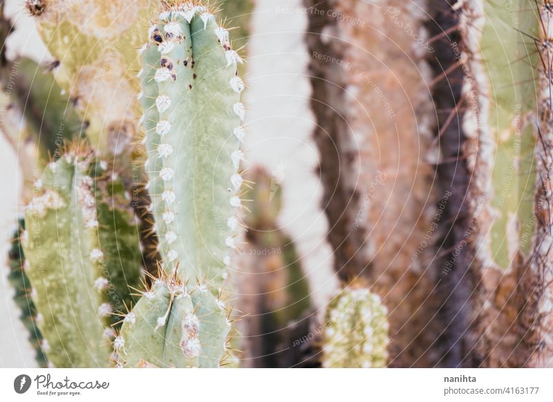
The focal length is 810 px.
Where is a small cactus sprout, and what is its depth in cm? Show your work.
Pixel: (79, 258)
Edges: (79, 150), (79, 366)
Size in pixels = 366 − 150 = 216 px
True size ≈ 19.0 cm
Distance from the camera = focal length × true size / size in pixels = 810 × 19.0 / 216 = 71.2 cm
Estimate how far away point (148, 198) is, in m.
0.72
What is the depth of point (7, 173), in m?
0.72
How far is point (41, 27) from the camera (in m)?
0.71
